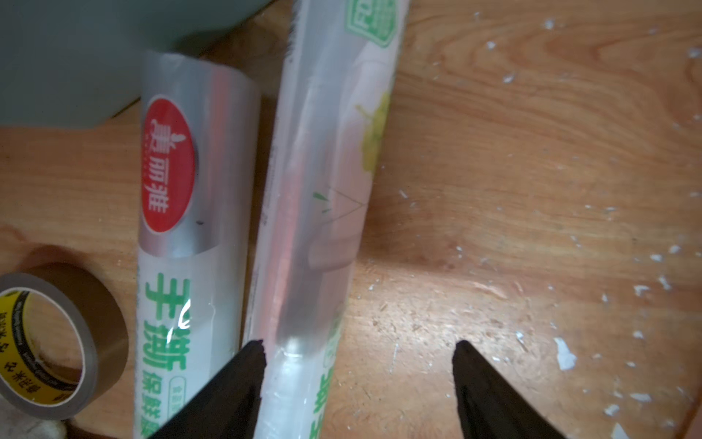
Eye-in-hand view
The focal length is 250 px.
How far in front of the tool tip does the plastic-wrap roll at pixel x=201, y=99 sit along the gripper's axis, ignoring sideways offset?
4.7 cm

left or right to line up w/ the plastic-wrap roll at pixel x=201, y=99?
left

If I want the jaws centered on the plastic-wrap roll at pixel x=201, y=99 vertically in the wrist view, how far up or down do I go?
8.1 cm up

